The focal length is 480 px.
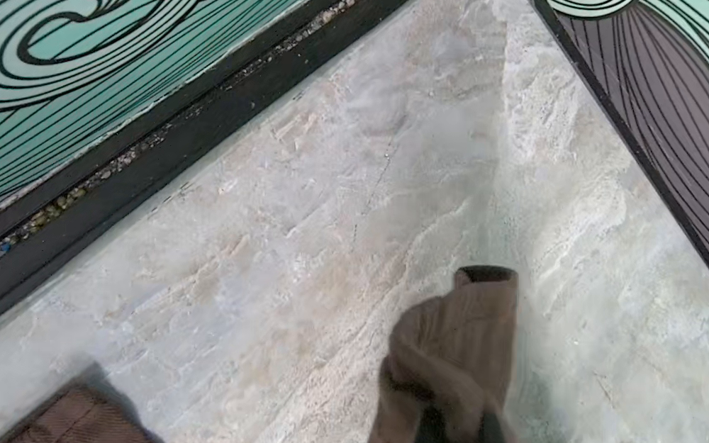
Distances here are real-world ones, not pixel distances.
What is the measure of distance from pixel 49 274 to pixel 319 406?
15.4 cm

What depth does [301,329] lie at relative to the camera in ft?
0.98

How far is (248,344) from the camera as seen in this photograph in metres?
0.29

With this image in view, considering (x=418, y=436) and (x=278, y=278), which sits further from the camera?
(x=278, y=278)

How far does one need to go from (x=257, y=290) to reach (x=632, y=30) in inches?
11.93

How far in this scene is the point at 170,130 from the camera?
0.34 metres

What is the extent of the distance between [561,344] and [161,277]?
26.0 cm

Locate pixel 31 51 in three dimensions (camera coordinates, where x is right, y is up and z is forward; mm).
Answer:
(-115, 60, 196)

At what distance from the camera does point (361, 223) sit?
305mm

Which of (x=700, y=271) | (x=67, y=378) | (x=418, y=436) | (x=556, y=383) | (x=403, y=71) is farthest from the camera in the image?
(x=700, y=271)

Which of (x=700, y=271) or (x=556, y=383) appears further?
(x=700, y=271)

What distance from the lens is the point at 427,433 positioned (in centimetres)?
8.9

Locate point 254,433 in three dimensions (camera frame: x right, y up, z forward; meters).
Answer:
(-0.050, -0.107, 0.296)

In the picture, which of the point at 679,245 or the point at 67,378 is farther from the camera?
the point at 679,245

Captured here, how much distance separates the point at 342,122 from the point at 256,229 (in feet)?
0.25

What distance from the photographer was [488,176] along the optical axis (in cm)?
32.2

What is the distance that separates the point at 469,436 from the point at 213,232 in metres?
0.23

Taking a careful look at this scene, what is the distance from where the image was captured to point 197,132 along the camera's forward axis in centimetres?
33.6

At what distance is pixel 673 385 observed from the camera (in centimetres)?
35.6

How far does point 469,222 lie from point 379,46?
0.411 ft

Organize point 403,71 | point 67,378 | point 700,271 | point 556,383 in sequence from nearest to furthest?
1. point 67,378
2. point 403,71
3. point 556,383
4. point 700,271

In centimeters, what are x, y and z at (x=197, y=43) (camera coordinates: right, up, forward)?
(-8.7, 9.7, 28.9)

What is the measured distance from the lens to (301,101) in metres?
0.30
